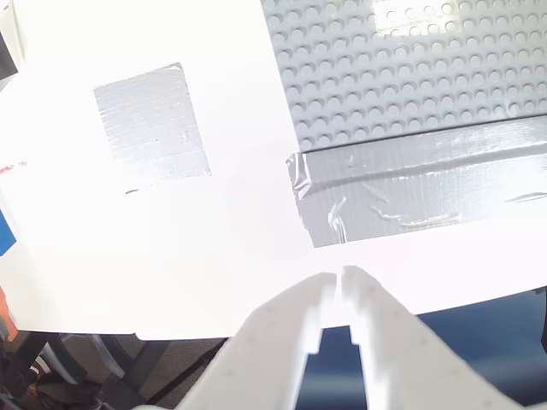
Operator: Work out how far point <65, 320> is from point <217, 160>. Use inches.
Robot: 7.1
Operator: Work out how far point <479, 33> is from point <249, 202>. Use inches.
Robot: 5.7
Operator: Work out how far point <508, 286> is from point <385, 247>. Use inches.
Robot: 3.5
Operator: Which object has the greater depth, point <65, 320> or point <508, 286>?
Robot: point <65, 320>
Operator: How far away does point <217, 160> sit from the point where this was shot, in inches?
Robot: 9.1
Operator: Which of point <479, 33> and point <385, 247> is at the greater distance from the camera?
Robot: point <385, 247>
